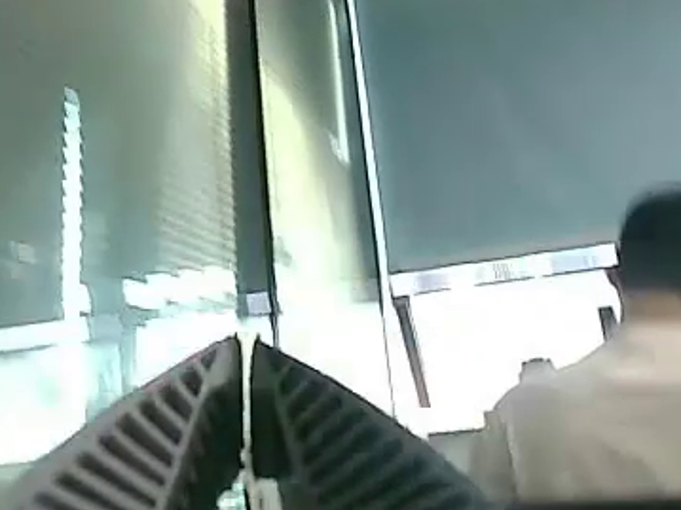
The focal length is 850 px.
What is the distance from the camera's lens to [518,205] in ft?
7.49

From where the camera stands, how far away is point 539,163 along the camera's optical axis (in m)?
2.28

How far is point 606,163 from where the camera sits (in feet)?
7.38

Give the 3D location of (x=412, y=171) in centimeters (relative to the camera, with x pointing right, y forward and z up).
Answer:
(19.7, 233.5, 22.8)

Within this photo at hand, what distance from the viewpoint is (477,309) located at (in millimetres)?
2350

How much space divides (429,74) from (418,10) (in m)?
0.19

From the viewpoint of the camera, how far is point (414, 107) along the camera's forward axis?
92.44 inches

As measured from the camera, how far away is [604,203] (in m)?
2.24

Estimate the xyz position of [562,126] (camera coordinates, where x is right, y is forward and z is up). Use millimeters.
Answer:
(585, 2276, 341)

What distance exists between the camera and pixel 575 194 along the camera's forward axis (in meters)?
2.26

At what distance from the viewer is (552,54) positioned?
2295 millimetres

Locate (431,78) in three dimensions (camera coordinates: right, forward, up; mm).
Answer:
(252, 2346, 486)

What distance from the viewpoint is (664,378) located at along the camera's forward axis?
988 mm
